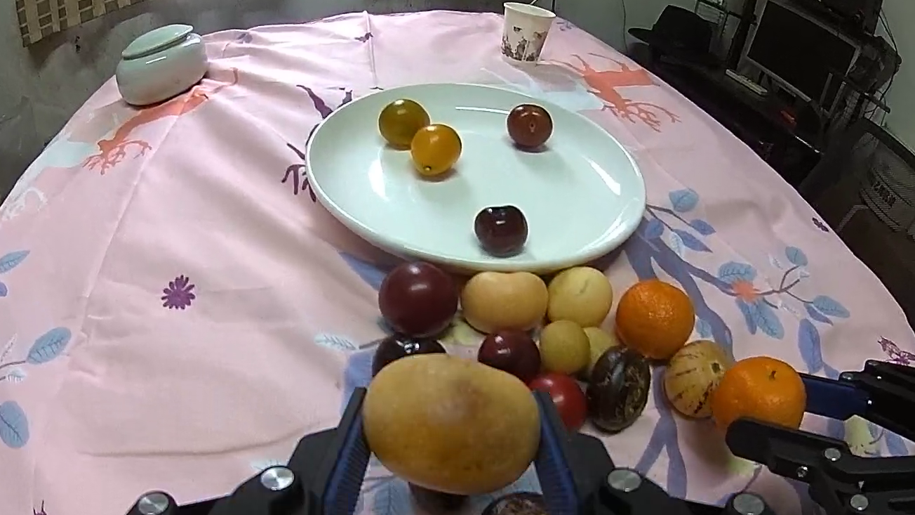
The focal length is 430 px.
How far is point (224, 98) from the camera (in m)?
0.43
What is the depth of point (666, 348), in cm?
21.4
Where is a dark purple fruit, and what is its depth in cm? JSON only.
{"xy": [502, 226], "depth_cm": 25.8}
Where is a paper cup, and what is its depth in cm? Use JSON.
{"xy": [525, 23], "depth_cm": 49.1}
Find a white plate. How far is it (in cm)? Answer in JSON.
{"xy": [579, 191], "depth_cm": 33.1}
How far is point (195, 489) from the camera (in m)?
0.16
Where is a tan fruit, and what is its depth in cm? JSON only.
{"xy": [455, 426], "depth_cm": 8.7}
